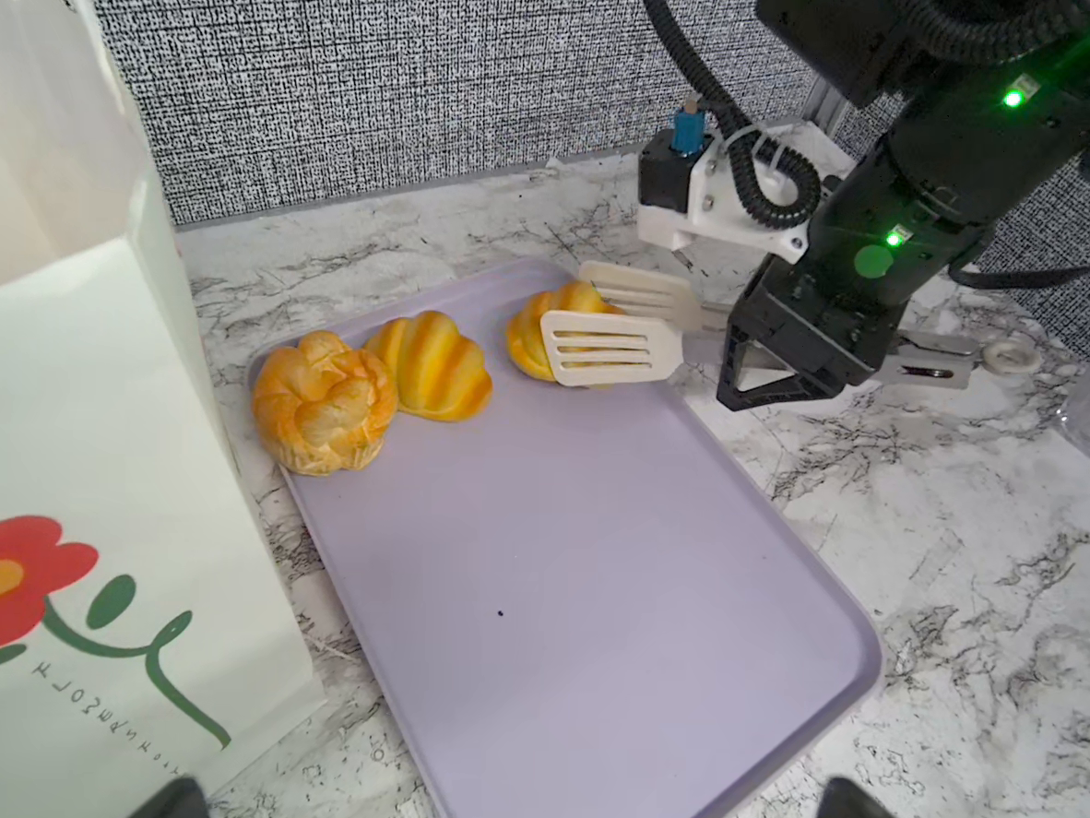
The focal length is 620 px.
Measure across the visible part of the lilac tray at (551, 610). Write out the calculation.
Actual size ≈ 27.4 cm
Edges: (385, 696), (703, 422)
Size in pixels = sqrt((703 - 385)^2 + (696 - 422)^2) = 420 px
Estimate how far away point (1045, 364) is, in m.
0.532
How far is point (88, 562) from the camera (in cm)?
14.5
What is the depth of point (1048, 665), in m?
0.379
